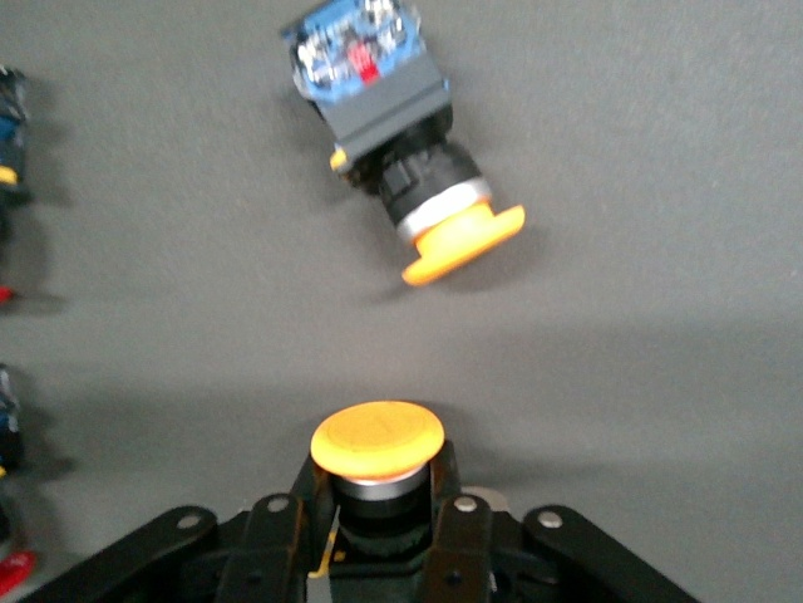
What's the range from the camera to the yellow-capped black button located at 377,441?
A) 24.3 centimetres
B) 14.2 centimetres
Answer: B
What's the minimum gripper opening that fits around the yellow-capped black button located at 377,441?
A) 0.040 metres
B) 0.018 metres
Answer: A
